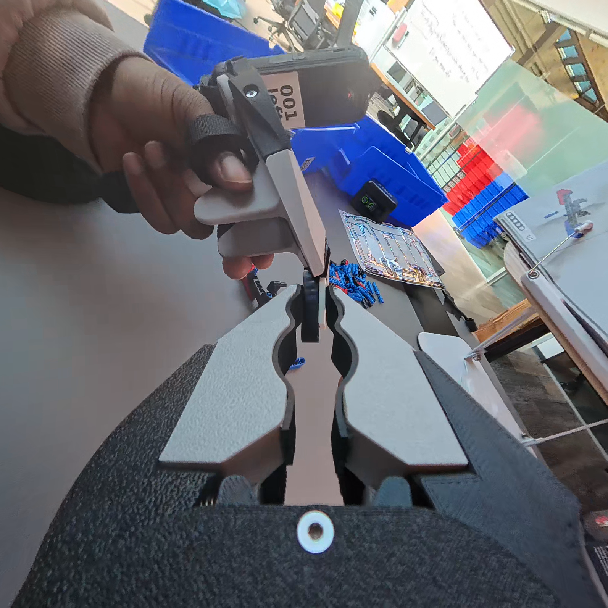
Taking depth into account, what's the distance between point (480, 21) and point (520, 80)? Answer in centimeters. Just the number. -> 258.7
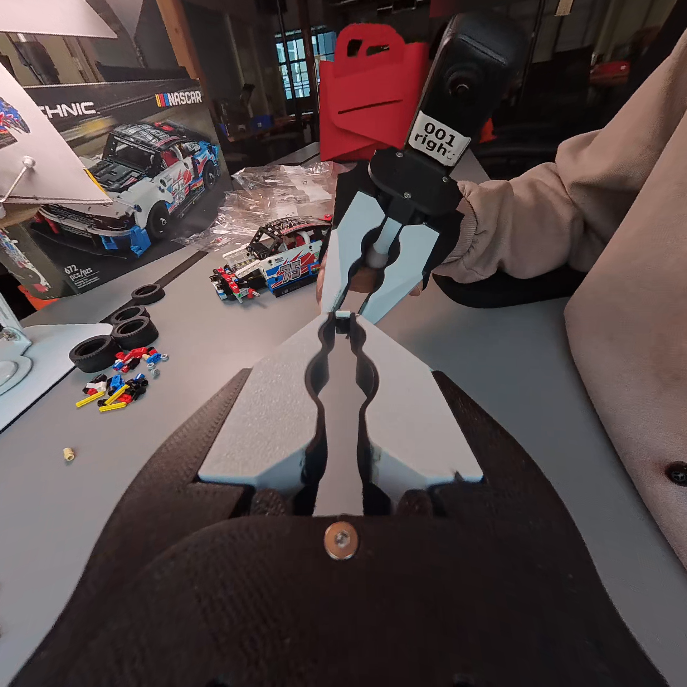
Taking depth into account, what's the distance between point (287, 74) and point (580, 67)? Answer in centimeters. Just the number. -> 393.1
